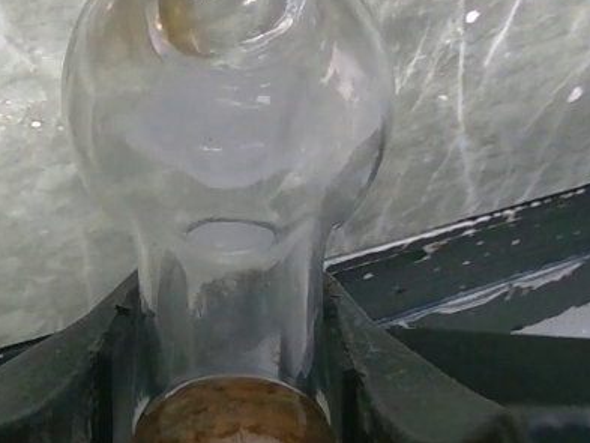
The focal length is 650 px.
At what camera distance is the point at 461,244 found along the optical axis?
436 millimetres

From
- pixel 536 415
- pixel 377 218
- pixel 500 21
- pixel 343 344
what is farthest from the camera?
pixel 377 218

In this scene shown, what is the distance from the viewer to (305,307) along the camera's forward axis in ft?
0.370

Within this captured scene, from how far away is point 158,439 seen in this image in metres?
0.096

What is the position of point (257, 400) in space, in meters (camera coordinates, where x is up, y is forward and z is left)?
(-0.027, 0.100, 0.006)

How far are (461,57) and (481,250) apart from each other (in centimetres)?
14.3

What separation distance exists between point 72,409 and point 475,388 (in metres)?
0.097

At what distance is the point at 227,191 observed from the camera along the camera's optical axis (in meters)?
0.104

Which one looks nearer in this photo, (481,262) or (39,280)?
(39,280)

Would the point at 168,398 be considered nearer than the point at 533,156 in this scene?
Yes

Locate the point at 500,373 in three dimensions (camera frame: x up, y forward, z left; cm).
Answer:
(-3.4, 14.8, -4.6)

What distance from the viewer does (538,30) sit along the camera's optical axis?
0.376 meters

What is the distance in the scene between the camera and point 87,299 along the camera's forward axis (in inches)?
13.36

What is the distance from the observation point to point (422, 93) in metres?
0.364

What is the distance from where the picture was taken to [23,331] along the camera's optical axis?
33.3 cm

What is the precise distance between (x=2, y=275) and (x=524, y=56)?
31.2 cm

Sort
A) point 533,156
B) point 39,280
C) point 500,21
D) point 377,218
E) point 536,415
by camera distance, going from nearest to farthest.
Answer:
point 536,415
point 39,280
point 500,21
point 377,218
point 533,156

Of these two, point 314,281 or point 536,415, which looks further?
point 314,281

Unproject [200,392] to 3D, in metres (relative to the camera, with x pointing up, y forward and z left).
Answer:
(-0.026, 0.101, 0.015)

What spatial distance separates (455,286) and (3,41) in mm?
323

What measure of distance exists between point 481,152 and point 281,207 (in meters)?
0.323

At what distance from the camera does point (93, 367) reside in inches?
3.40

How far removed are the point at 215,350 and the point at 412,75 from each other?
0.280 m
